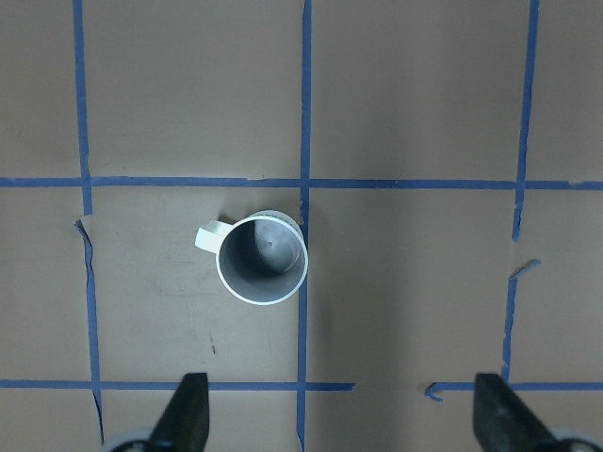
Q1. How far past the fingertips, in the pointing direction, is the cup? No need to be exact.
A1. about 13 inches

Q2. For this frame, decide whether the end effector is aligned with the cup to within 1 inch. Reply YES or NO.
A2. NO

